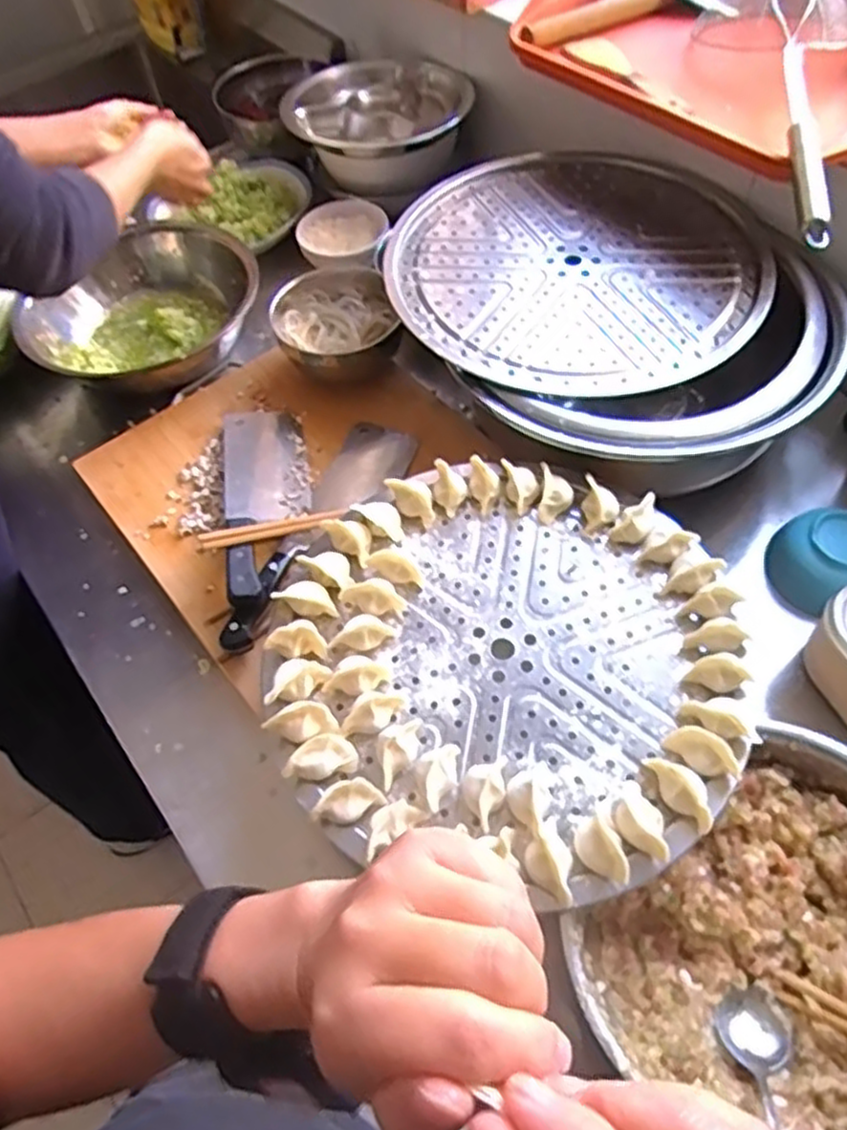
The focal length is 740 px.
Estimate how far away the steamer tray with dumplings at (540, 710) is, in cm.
55.6
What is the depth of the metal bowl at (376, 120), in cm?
104.9
